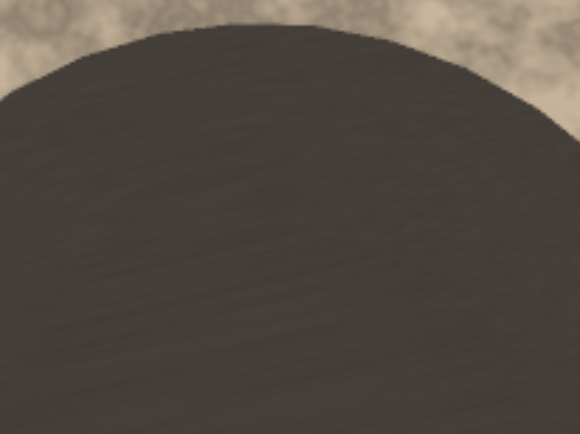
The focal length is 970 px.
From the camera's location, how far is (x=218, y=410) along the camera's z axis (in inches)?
8.78

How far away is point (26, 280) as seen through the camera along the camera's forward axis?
22.5 cm

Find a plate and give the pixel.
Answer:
(268, 379)

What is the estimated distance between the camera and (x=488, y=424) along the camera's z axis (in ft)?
0.731

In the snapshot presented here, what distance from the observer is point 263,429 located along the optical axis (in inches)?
8.75
